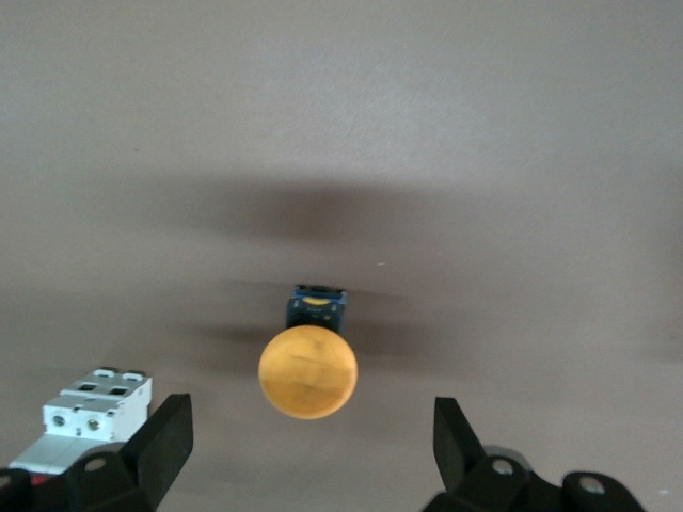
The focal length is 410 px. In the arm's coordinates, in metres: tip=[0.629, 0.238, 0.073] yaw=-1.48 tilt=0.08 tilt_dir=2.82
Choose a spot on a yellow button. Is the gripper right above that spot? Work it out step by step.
Yellow button: at (306, 365)
Spot straight below the gripper: (317, 407)
Offset right in the picture ≈ -0.004 m
Offset up in the picture ≈ 0.017 m
Picture right, in the arm's axes = (cos(yaw), sin(yaw)) = (cos(-1.48), sin(-1.48)) = (0.091, -0.996)
Picture up, in the arm's axes = (-sin(yaw), cos(yaw)) = (0.996, 0.091)
Move = offset right × picture right + offset up × picture up = -0.004 × (0.091, -0.996) + 0.017 × (0.996, 0.091) = (0.017, 0.006) m
Goal = tip + move = (0.629, 0.238) + (0.017, 0.006) = (0.646, 0.244) m
Distance to move = √(0.017² + 0.006²) = 0.018 m
Lined up (within 0.02 m)? 0.018 < 0.02, so yes
